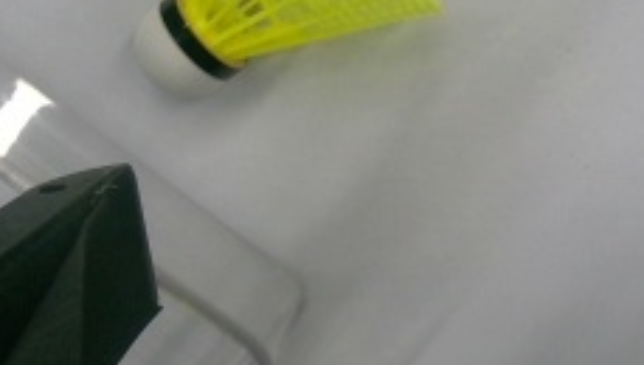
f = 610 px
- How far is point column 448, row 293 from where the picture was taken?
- Roughly 7.7 inches.
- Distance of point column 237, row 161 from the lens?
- Roughly 7.8 inches.
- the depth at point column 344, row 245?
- Roughly 7.8 inches.
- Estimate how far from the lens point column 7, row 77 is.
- Roughly 7.9 inches.
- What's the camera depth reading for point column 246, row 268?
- Roughly 7.8 inches.
